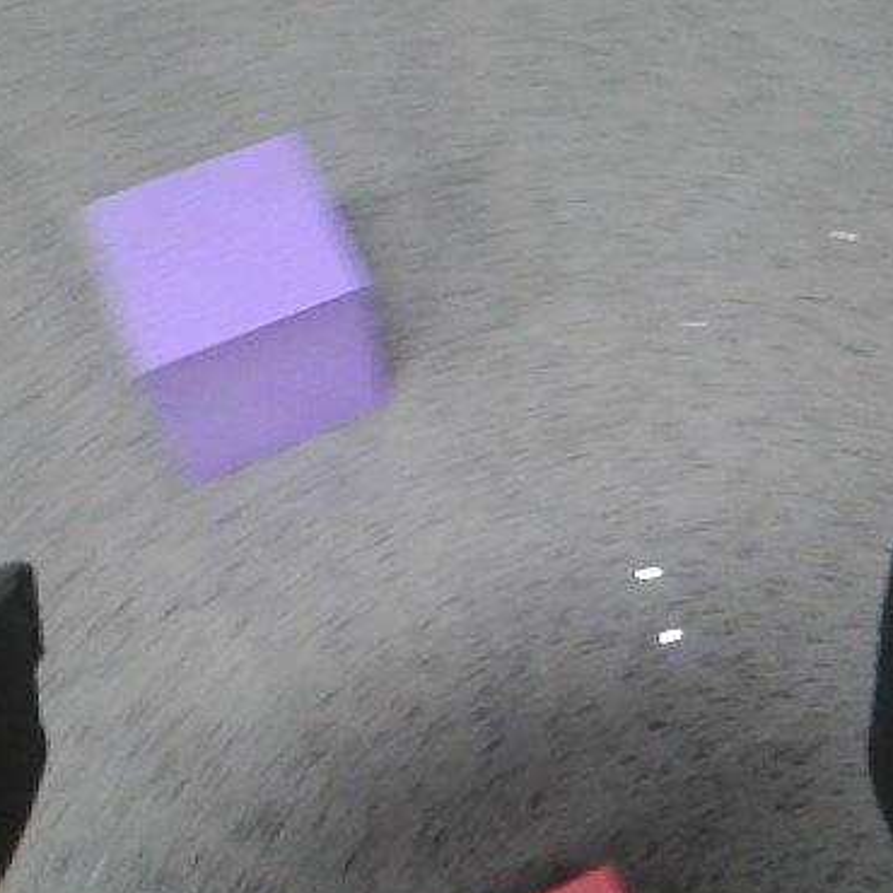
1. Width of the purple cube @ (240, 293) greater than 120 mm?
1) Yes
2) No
2
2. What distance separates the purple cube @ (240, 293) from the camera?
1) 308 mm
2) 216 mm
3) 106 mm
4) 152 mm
1
